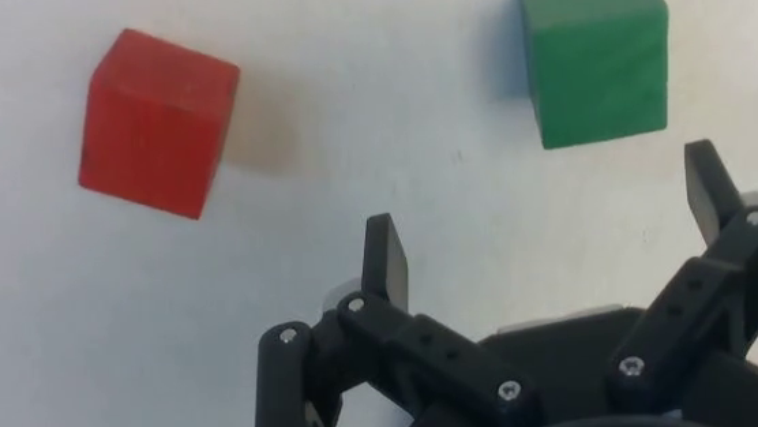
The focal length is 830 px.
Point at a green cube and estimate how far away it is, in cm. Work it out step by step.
Pixel: (595, 26)
Endpoints: (528, 64), (667, 50)
Size in pixels = sqrt((667 - 528)^2 + (64 - 50)^2) = 140 px
Actual size: about 5.0 cm
Distance = focal length * actual size / size in pixels = 830 * 5.0 / 140 = 29.6 cm
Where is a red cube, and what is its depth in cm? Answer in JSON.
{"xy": [158, 94], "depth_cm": 31.7}
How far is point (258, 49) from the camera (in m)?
0.36
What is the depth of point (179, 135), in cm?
32.4
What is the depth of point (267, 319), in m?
0.45
